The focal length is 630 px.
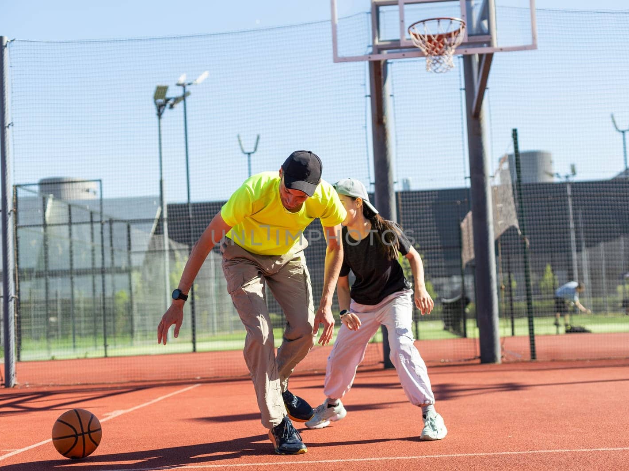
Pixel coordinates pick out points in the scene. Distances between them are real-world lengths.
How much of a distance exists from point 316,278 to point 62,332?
665cm

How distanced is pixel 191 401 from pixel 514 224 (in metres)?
5.79

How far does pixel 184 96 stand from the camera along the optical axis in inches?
529

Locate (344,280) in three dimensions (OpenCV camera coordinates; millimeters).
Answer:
(246, 360, 5071)

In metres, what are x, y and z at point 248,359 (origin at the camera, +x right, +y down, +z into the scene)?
(-0.44, 0.83, 4.19)

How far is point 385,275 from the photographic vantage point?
484 centimetres

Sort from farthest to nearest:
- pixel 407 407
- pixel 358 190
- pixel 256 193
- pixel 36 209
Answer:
pixel 36 209, pixel 407 407, pixel 358 190, pixel 256 193

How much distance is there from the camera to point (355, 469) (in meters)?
3.56

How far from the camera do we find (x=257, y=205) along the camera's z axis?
398 cm

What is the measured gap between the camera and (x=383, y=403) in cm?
643

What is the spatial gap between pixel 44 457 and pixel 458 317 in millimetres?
11347

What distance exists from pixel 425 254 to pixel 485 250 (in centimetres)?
749

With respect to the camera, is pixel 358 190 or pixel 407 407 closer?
pixel 358 190

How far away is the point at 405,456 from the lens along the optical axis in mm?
3858

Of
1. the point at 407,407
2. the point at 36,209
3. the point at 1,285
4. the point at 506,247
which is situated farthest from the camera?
the point at 506,247

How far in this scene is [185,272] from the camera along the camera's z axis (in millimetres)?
3840

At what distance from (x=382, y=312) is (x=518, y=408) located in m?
1.85

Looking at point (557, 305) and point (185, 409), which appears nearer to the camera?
point (185, 409)

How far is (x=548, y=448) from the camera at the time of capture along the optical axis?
3940 millimetres

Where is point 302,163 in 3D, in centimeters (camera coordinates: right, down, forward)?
(-7, -43, 377)

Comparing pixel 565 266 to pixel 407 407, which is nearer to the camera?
pixel 407 407

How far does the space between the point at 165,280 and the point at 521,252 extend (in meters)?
13.8

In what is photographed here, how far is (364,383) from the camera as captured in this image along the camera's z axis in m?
8.30
